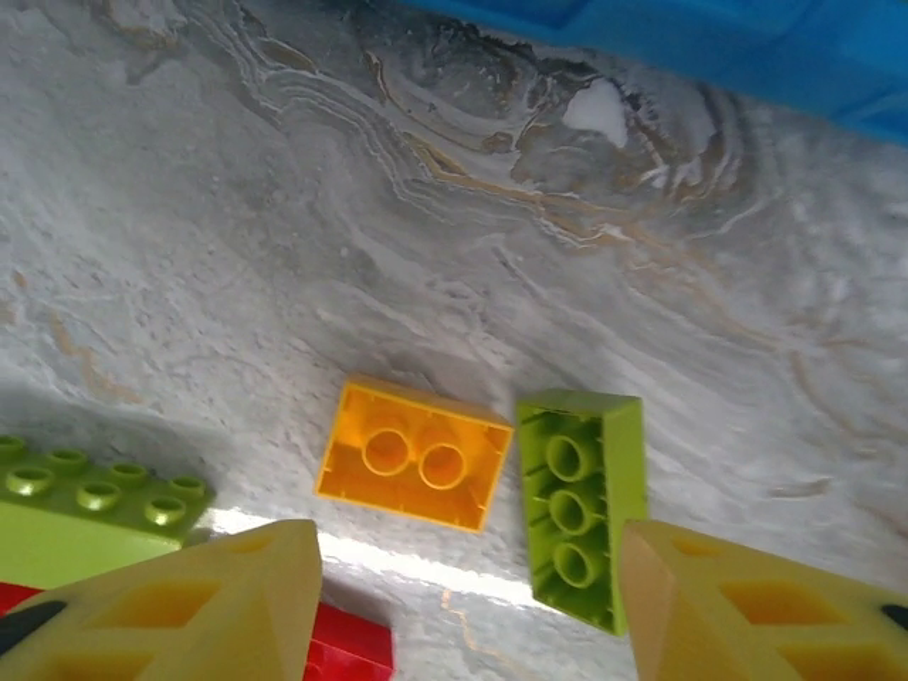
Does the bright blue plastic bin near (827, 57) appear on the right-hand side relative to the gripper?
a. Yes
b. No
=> a.
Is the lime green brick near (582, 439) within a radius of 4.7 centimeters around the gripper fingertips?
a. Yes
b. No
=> b.
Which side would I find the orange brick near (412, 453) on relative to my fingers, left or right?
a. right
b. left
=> b.
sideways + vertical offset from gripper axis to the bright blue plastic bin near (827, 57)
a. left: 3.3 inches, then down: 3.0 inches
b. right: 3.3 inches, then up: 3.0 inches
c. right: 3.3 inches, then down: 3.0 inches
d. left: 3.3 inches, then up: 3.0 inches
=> b.
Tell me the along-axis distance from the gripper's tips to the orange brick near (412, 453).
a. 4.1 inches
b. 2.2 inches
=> b.
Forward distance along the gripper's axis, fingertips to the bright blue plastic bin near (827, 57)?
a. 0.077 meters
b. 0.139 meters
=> a.
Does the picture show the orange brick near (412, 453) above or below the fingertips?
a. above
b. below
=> a.
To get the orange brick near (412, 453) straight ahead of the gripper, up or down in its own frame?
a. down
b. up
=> a.
